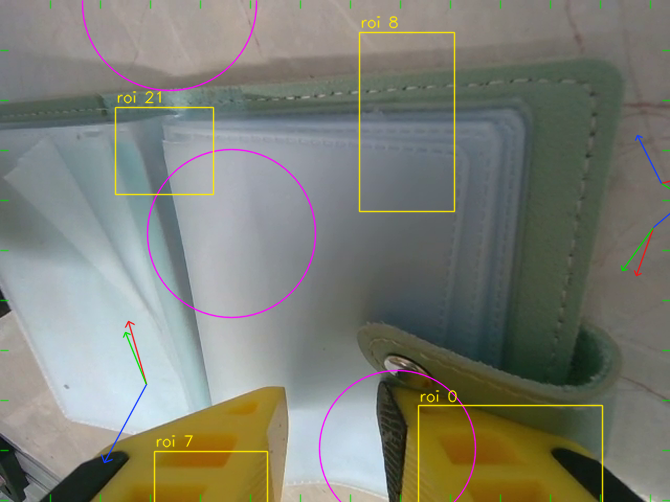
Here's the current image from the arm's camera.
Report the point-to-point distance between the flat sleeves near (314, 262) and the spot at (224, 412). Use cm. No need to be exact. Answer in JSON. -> {"result_cm": 3}
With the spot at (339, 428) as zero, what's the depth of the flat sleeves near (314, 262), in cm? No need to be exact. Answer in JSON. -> {"result_cm": -2}
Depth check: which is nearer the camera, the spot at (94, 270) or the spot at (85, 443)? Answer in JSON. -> {"result": "spot at (94, 270)"}
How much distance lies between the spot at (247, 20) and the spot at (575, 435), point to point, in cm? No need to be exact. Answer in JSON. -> {"result_cm": 9}
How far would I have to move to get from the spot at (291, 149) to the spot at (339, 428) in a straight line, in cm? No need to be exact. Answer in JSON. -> {"result_cm": 7}
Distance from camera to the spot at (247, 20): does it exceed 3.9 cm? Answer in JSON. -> {"result": true}
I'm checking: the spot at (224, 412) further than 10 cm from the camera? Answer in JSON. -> {"result": false}
